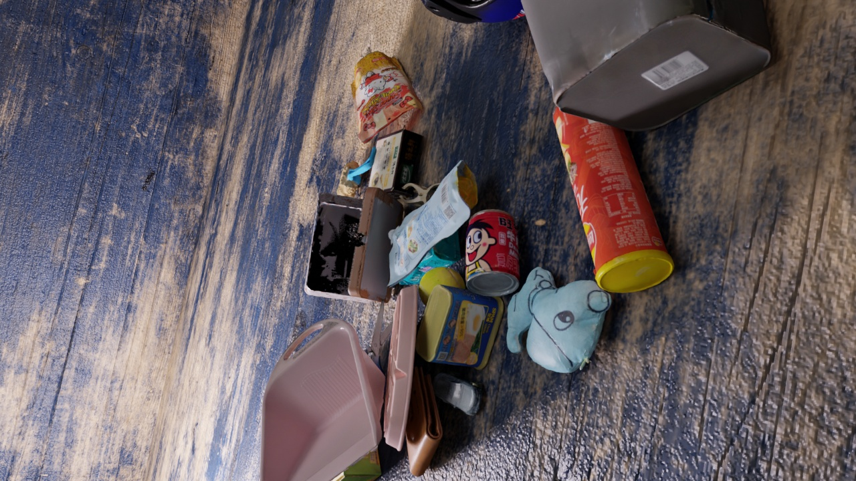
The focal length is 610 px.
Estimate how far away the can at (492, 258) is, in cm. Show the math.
Edges: (493, 209), (491, 296)
Physical span ≈ 11.0 cm
Span in pixels = √((493 − 491)² + (296 − 209)²) = 87 px
Distance from the camera = focal length × physical span / span in pixels = 610 × 11.0 / 87 = 77.1 cm
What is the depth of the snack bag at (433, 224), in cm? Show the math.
Edges: (475, 179), (389, 265)
Physical span ≈ 17.1 cm
Span in pixels = √((475 − 389)² + (265 − 179)²) = 122 px
Distance from the camera = focal length × physical span / span in pixels = 610 × 17.1 / 122 = 85.5 cm
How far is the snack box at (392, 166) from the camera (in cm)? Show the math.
Edges: (408, 130), (395, 195)
Physical span ≈ 11.6 cm
Span in pixels = √((408 − 395)² + (195 − 130)²) = 66 px
Distance from the camera = focal length × physical span / span in pixels = 610 × 11.6 / 66 = 107.2 cm
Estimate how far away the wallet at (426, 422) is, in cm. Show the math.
Edges: (419, 367), (419, 476)
Physical span ≈ 14.9 cm
Span in pixels = 476 − 367 = 109 px
Distance from the camera = focal length × physical span / span in pixels = 610 × 14.9 / 109 = 83.4 cm
